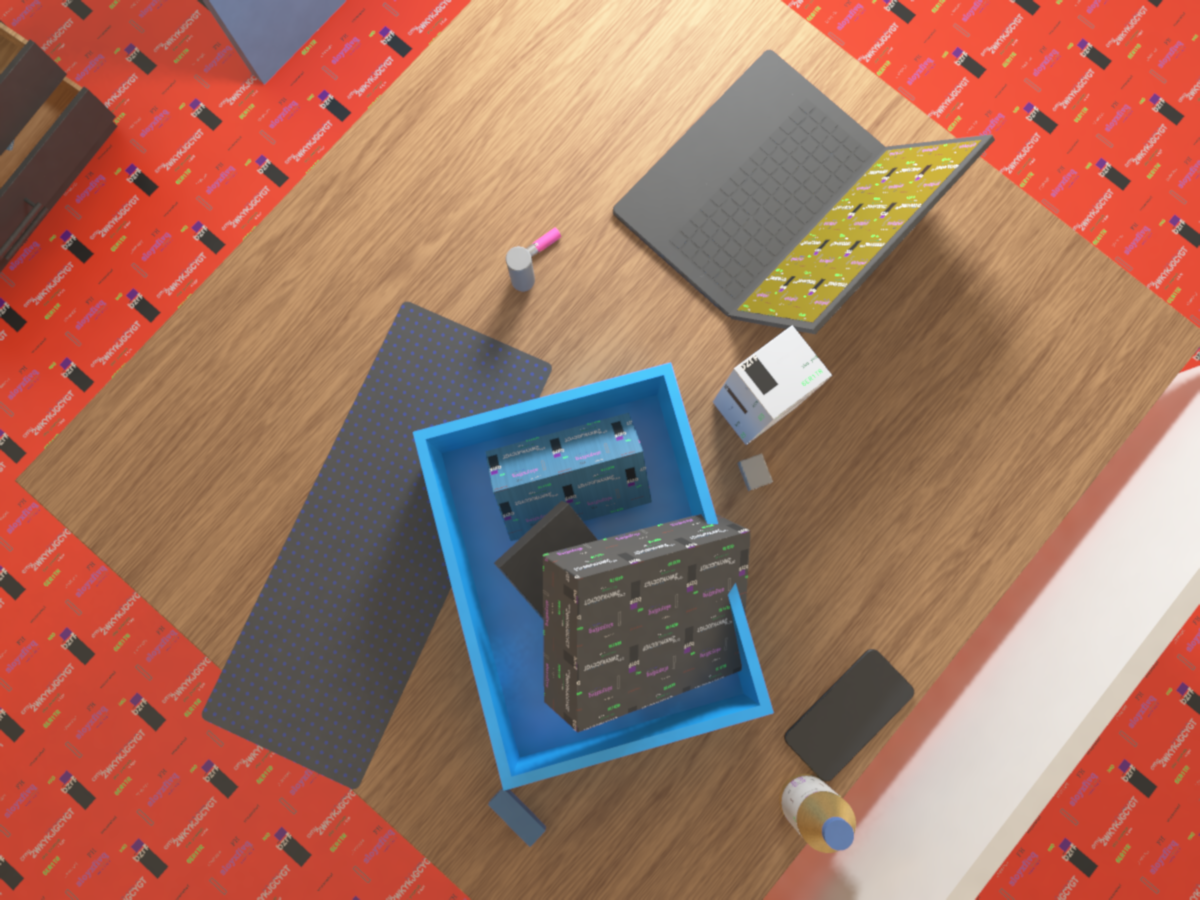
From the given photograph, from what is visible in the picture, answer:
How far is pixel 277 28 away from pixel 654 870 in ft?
5.95

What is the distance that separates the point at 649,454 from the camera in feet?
3.95

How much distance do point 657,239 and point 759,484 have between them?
1.099 ft

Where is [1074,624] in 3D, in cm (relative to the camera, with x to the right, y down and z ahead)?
(52.2, 19.2, 107.3)

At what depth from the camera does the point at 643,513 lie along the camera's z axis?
1.19 meters

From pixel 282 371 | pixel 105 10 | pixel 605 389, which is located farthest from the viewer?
pixel 105 10

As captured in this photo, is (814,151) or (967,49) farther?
(967,49)

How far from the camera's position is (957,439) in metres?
1.21

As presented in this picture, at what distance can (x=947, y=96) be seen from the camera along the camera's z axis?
7.080 ft

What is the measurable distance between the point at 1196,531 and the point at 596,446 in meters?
0.63

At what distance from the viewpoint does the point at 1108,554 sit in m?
1.13

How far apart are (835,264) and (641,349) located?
0.26 metres

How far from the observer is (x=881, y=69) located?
7.106ft

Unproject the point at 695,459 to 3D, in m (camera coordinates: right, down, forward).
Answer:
(0.106, 0.011, 1.086)

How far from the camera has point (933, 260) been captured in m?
1.25

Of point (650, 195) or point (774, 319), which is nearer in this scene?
point (774, 319)

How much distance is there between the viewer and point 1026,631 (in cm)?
116.8
